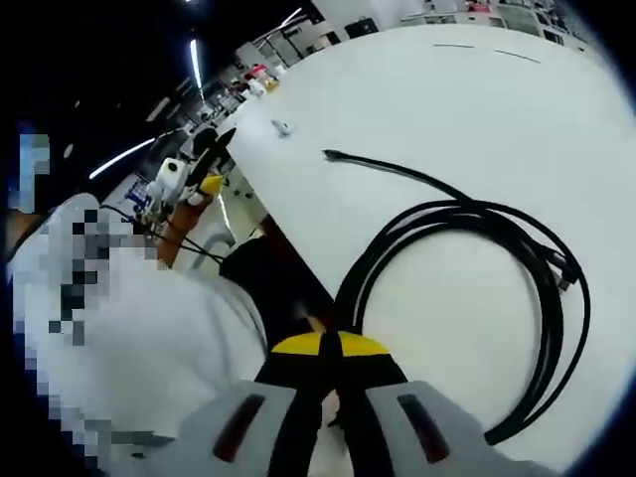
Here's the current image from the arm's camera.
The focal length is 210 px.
The adapter at column 282, row 127 sits deeper in the scene than the table at column 467, row 119, by 16.9cm.
In this image, the depth of point column 446, row 266 is roughly 11.2cm.
Between point column 242, row 315 and point column 351, row 77, the more distant from the lens is point column 351, row 77.
From the lens, point column 354, row 338 is about 9.8cm away.
Between point column 161, row 156 and point column 433, row 285, the nearer to the camera turns out to be point column 433, row 285.
The distance between the lens and point column 255, row 204 is 190.6cm.
The Euclidean distance from the adapter at column 282, row 127 to point column 433, row 285 measures 34.1cm.
